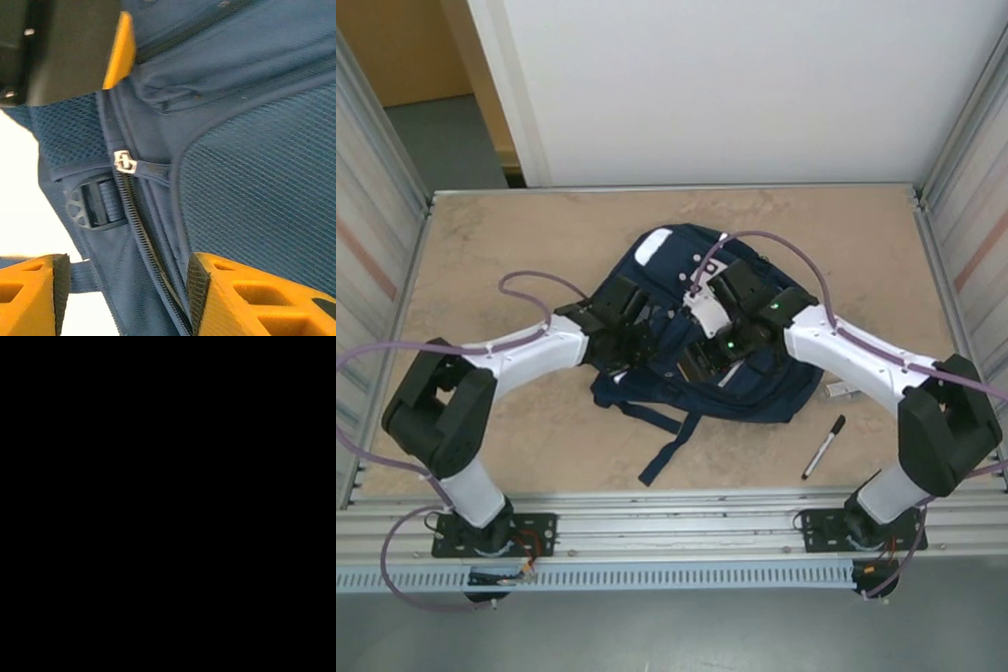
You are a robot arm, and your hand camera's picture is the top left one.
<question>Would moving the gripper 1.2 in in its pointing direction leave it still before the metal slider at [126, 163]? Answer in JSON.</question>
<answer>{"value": true}</answer>
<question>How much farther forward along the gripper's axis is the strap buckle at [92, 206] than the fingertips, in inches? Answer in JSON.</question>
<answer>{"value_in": 2.9}</answer>
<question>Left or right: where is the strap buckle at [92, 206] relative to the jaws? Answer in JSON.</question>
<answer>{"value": "left"}</answer>
